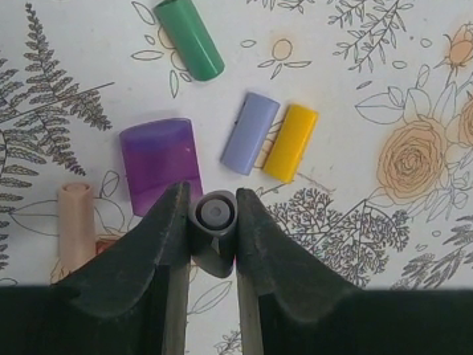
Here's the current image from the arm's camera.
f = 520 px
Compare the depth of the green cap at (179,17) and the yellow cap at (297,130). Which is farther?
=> the yellow cap
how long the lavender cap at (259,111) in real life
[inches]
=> 1.2 in
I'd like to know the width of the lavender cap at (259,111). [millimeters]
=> 12 mm
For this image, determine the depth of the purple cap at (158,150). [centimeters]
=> 18.1 cm
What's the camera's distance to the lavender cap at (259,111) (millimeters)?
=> 198 mm
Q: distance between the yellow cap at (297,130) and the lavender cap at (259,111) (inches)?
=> 0.7 in
